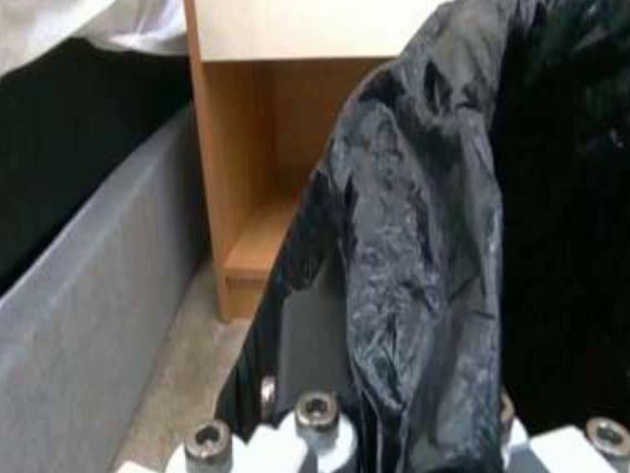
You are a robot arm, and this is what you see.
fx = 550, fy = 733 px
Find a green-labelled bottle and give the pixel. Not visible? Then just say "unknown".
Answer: unknown
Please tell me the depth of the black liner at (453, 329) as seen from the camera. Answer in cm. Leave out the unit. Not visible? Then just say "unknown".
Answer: 9.7
